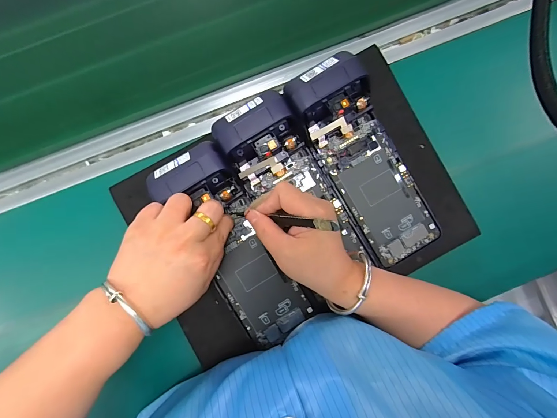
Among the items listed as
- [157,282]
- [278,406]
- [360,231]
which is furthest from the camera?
[360,231]

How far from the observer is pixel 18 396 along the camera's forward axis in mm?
195

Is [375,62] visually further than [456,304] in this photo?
Yes

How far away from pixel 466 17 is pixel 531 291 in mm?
1017

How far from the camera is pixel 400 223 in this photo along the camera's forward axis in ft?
1.06

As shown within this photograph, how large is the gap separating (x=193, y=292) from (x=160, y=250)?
0.147 ft

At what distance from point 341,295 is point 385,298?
0.04m

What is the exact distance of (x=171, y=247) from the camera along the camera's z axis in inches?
9.25

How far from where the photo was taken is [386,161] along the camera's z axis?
32.2 centimetres

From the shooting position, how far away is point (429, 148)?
332 millimetres

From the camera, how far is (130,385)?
1.204 ft

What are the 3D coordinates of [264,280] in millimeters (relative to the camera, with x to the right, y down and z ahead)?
(-15, 78, 319)

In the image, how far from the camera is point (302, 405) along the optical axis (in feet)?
0.66

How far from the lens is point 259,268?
31.9cm

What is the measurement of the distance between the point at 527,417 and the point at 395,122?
27.2 centimetres

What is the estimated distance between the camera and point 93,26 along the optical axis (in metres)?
0.33

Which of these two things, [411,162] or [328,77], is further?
[411,162]

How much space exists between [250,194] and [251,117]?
83 mm

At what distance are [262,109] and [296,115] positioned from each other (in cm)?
3.4

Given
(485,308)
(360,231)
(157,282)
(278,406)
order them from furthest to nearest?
(360,231), (485,308), (157,282), (278,406)

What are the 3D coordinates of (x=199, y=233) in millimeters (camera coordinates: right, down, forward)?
(-67, 21, 245)

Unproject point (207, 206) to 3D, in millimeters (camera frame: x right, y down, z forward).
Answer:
(-62, -2, 253)
